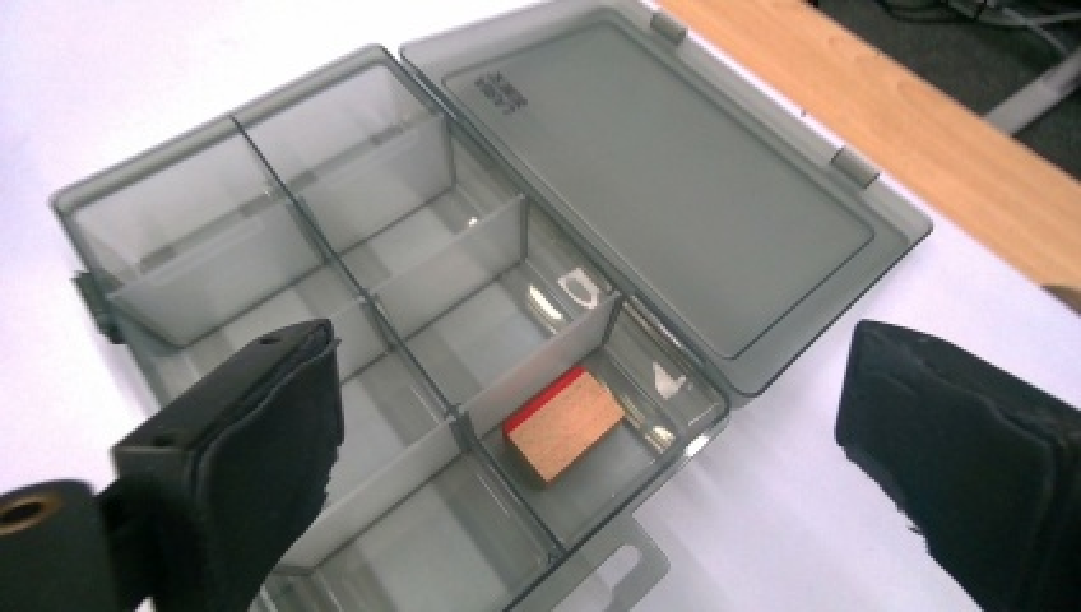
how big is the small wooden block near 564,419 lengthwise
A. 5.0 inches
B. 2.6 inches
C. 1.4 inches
C
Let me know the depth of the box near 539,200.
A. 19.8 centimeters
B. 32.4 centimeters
A
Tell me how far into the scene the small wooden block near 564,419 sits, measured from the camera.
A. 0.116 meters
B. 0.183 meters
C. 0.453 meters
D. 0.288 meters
B
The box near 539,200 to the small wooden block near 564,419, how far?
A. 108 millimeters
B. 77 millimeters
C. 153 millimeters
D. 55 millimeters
B
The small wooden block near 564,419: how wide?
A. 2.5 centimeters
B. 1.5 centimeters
A
